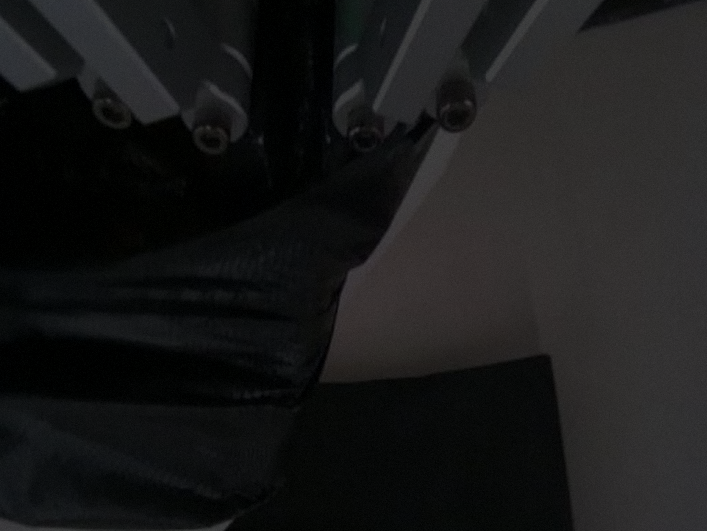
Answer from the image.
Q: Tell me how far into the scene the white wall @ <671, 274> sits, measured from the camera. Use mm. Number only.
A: 394
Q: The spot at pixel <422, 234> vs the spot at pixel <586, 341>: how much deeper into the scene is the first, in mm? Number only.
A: 111
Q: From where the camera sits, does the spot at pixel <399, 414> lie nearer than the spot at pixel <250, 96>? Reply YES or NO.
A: NO
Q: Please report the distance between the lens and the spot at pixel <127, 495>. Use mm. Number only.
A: 113
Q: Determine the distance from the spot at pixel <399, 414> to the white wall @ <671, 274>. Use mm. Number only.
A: 259
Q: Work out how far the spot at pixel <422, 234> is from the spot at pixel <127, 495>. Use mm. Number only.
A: 420
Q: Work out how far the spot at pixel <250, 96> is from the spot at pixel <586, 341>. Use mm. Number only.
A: 387
